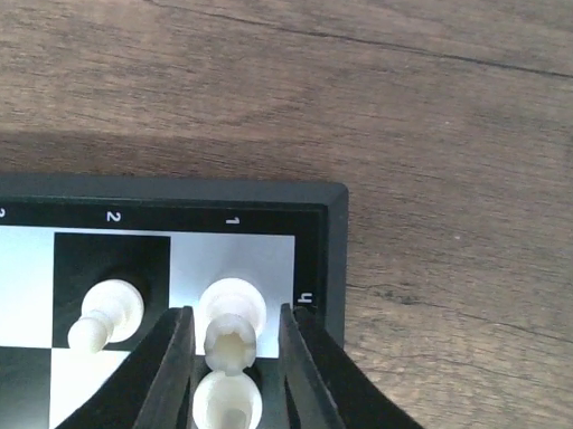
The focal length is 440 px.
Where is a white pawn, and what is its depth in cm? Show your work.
Pixel: (112, 306)
Opposite edges: (82, 307), (135, 332)
Span in pixels = sqrt((135 - 82)^2 + (332 - 307)^2) = 59 px
Actual span ≈ 1.5 cm
Distance = focal length * actual span / span in pixels = 440 * 1.5 / 59 = 11.2 cm
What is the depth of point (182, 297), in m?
0.117
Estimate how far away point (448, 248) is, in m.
0.131
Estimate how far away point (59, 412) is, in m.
0.117
